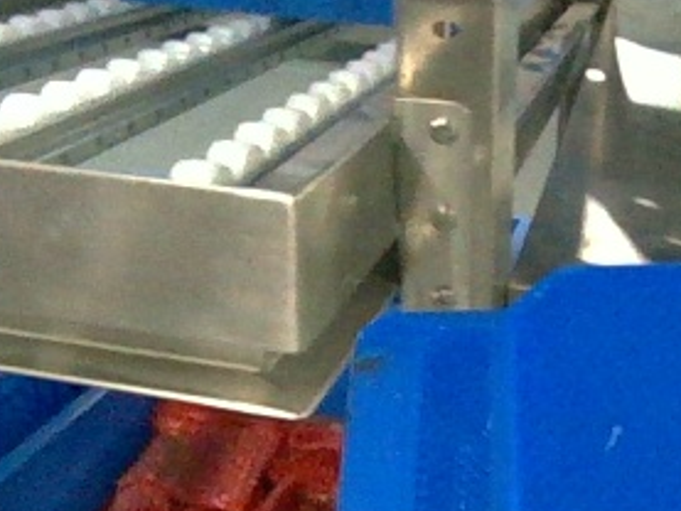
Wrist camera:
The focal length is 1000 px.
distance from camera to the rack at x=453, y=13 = 46.0 centimetres
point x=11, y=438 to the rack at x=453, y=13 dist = 78.5 centimetres
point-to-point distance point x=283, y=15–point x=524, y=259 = 40.7 centimetres
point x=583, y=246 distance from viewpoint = 60.5 centimetres
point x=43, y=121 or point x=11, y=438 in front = Point x=43, y=121
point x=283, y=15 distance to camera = 90.0 centimetres
